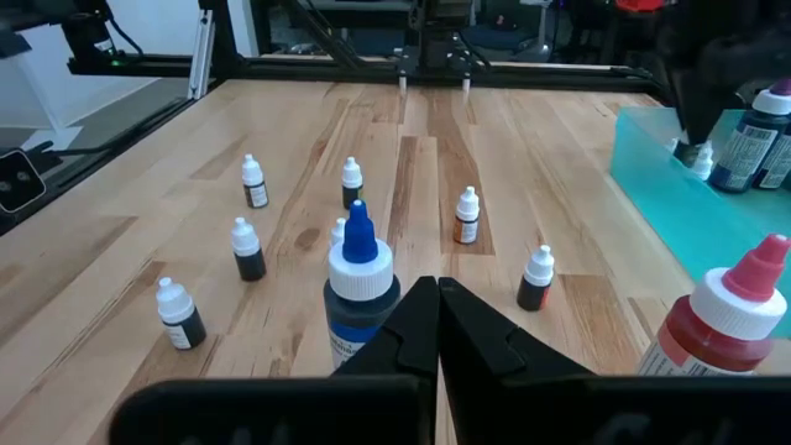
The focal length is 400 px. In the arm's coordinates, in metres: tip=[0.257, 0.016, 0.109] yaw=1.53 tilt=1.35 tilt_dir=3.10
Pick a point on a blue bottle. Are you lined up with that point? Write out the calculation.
Blue bottle: pixel (360, 297)
Spot straight below the gripper: below the picture
Error right in the picture ≈ -0.029 m
Error up in the picture ≈ 0.042 m
Picture right, in the arm's axes = (cos(yaw), sin(yaw)) = (cos(1.53), sin(1.53)) = (0.041, 0.999)
Picture up, in the arm's axes = (-sin(yaw), cos(yaw)) = (-0.999, 0.041)
Move = error right · picture right + error up · picture up = -0.029 · (0.041, 0.999) + 0.042 · (-0.999, 0.041) = (-0.043, -0.027) m
Target = tip + move = (0.257, 0.016) + (-0.043, -0.027) = (0.214, -0.011) m
Length of the move = √((-0.043)² + (-0.027)²) = 0.051 m
Lined up (within 0.02 m)? 0.051 ≥ 0.02, so no
